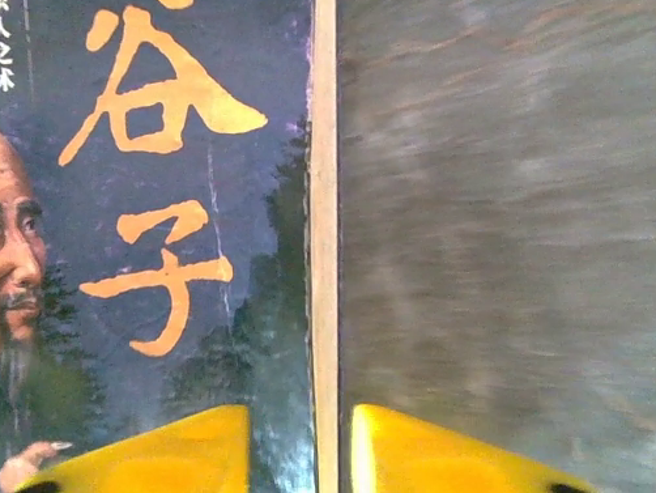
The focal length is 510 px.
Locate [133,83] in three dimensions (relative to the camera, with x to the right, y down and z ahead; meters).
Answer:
(-0.041, -0.034, 0.104)

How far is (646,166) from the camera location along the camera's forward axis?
0.097 m

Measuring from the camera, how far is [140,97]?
0.342ft

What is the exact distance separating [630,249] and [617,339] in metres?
0.018

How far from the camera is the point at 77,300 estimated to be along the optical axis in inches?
4.43

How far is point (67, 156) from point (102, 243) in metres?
0.021

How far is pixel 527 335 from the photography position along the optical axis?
0.106 m

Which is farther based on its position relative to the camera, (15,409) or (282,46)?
(15,409)

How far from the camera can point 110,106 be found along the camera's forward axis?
0.106m

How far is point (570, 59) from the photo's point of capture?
3.86 inches

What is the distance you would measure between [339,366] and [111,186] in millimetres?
63

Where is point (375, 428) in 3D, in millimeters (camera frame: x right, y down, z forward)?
(7, 28, 80)

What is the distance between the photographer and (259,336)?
4.09 inches

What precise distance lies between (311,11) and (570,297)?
7.6cm

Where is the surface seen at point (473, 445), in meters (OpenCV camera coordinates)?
(0.021, 0.029, 0.076)

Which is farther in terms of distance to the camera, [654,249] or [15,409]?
[15,409]

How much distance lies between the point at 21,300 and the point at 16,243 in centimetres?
1.3

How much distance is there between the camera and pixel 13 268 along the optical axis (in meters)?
0.116

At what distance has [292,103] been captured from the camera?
9.9 cm

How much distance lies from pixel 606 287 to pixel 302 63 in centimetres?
7.3

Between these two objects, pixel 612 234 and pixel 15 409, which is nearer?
pixel 612 234
